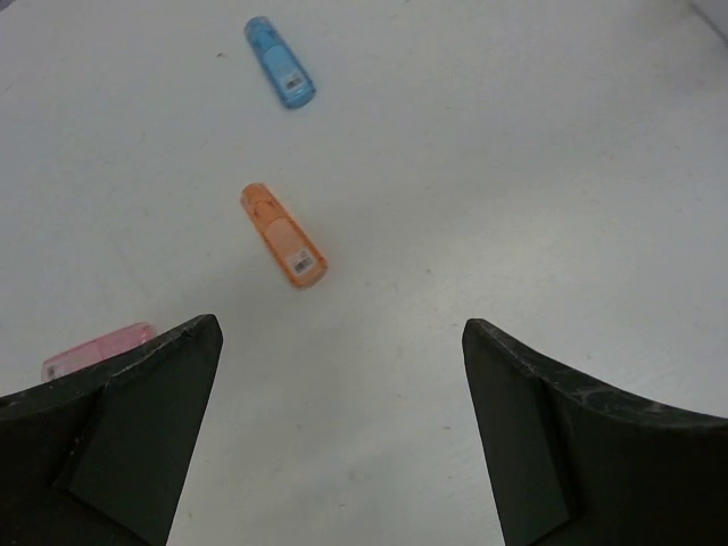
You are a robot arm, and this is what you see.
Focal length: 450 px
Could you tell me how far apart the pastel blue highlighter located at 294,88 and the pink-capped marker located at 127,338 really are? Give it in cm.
21.4 cm
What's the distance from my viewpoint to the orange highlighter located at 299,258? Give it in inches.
11.7 in
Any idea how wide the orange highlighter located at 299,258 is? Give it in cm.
2.5 cm
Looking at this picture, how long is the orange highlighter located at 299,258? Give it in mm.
85 mm
